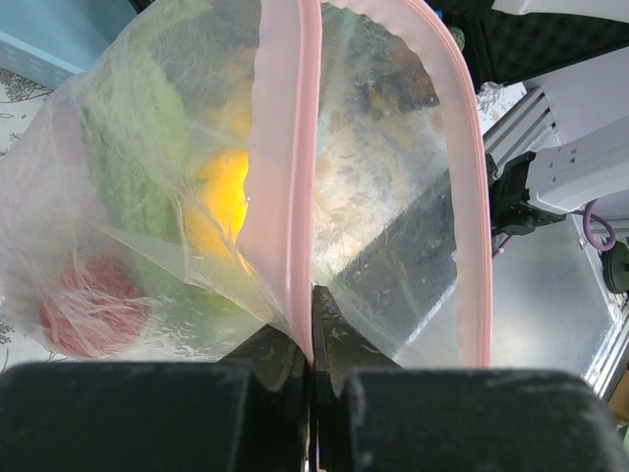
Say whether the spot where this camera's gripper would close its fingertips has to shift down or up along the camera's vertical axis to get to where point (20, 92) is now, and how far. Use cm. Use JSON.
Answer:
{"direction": "up", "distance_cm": 13.4}

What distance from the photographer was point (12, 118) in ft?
1.092

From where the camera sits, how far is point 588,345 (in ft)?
2.672

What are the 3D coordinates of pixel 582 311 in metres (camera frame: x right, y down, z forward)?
(0.517, 0.145, 0.803)

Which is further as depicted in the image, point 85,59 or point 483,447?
point 85,59

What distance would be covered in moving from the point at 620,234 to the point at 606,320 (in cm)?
18.9

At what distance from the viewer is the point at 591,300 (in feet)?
2.701

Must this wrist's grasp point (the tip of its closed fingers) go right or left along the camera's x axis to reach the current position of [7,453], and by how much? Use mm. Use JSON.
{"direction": "left", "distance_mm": 21}

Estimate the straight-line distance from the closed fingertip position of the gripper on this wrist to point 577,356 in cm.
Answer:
83.8

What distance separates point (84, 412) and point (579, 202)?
0.509 meters

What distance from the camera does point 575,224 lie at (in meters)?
0.800

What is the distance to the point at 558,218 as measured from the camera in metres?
0.481

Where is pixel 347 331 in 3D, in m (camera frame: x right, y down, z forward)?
(0.008, 0.023, 0.100)

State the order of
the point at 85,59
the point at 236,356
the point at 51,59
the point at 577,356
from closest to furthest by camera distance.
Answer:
the point at 236,356
the point at 51,59
the point at 85,59
the point at 577,356

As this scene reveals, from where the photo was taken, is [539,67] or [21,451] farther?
[539,67]

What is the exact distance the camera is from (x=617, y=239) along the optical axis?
0.860 m

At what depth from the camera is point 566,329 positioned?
2.531 ft

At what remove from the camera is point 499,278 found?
0.667 meters

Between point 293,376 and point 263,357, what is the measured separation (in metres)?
0.012

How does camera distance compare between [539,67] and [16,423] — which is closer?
[16,423]

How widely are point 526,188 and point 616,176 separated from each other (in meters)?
0.106

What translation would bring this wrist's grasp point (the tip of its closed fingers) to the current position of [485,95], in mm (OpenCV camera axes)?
(270, -241, 513)

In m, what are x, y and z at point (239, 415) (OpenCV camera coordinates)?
(-0.006, 0.016, 0.036)

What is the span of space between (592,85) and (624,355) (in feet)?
1.920

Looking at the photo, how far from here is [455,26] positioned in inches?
23.30

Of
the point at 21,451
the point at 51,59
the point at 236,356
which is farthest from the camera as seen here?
the point at 51,59
